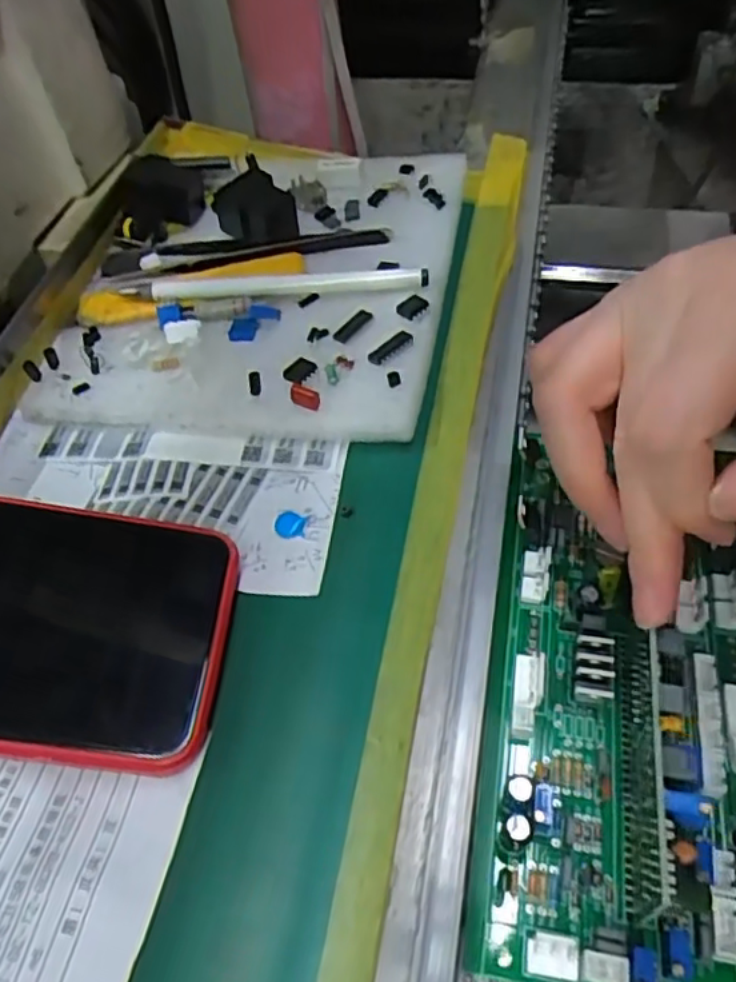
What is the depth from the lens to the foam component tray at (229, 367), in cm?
32.1
